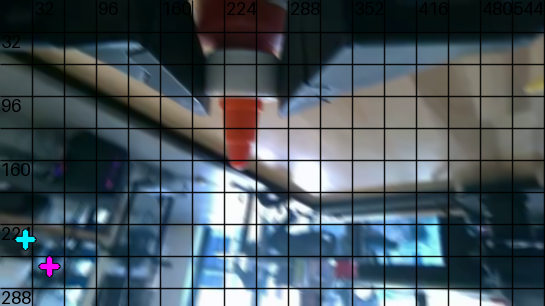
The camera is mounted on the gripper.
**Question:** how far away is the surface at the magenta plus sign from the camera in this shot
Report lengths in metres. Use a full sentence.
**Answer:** The surface at the magenta plus sign appears at a camera distance of 2.71 meters.

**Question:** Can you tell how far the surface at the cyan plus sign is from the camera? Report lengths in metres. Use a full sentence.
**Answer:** The surface at the cyan plus sign has a depth from the camera of 2.55 meters.

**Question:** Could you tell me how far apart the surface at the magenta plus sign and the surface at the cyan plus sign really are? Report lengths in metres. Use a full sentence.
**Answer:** The actual distance between the surface at the magenta plus sign and the surface at the cyan plus sign is close to 0.37 meters.

